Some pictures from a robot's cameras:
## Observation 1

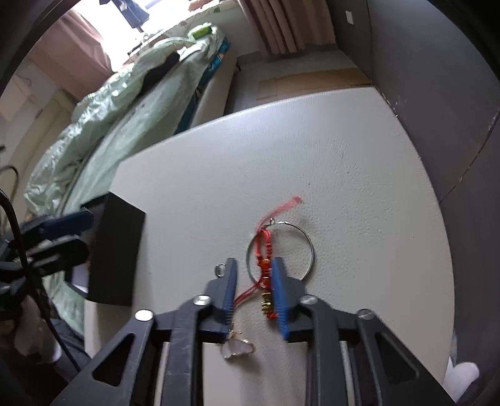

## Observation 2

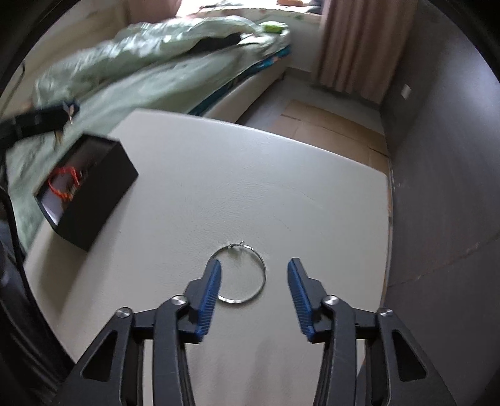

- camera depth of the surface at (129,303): 0.13 m
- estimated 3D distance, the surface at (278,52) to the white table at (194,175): 1.17 m
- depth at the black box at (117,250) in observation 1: 0.16 m
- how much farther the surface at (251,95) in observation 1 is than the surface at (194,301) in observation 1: 0.93 m
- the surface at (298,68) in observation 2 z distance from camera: 1.23 m
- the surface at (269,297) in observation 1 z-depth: 0.12 m
